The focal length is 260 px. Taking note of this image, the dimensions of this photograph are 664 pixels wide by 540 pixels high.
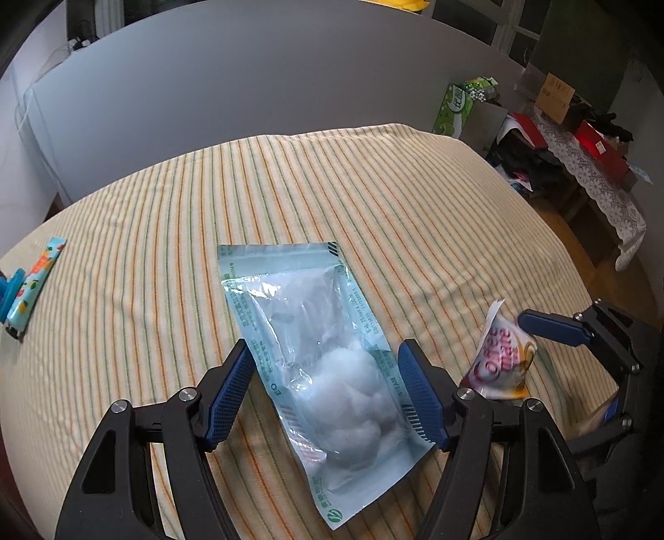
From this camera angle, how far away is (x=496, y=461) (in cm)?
9.7

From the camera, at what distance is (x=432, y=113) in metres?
0.63

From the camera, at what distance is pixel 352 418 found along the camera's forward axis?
0.09m

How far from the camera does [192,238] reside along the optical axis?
15.9 centimetres

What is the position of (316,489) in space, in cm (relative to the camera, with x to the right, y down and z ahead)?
(-0.4, 8.8, 7.8)

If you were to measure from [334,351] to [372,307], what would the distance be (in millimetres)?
44

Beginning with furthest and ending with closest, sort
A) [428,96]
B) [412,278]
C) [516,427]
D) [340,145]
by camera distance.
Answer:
1. [428,96]
2. [340,145]
3. [412,278]
4. [516,427]

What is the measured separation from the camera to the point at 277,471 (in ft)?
0.31

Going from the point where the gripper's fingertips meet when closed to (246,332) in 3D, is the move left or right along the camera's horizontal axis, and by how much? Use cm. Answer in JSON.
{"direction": "left", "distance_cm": 3.5}

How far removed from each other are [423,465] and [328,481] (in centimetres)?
5.5

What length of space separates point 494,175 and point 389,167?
160mm

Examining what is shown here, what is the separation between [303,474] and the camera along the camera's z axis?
9.5 cm

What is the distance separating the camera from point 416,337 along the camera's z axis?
136 millimetres

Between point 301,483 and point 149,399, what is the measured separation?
3.61 inches

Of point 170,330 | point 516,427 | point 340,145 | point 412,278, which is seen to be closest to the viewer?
point 516,427

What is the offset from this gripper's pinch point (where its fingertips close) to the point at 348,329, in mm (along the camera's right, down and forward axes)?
(10, -11, -15)

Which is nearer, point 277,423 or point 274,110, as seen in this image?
point 277,423

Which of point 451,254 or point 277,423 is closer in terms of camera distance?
point 277,423

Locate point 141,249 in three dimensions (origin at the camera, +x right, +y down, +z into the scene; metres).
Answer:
(-0.137, -0.020, 0.151)

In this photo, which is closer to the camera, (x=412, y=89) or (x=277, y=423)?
(x=277, y=423)

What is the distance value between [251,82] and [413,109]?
466 millimetres

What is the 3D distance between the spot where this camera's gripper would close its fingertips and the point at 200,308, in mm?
75

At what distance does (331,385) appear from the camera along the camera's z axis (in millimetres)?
96

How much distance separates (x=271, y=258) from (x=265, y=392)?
0.07m

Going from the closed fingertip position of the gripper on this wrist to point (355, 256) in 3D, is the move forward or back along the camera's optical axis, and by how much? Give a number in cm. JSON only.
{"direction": "forward", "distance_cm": 3.0}

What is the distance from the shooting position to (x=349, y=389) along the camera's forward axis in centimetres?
9.6

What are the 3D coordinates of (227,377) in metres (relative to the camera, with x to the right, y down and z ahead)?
(-0.037, 0.037, 0.084)
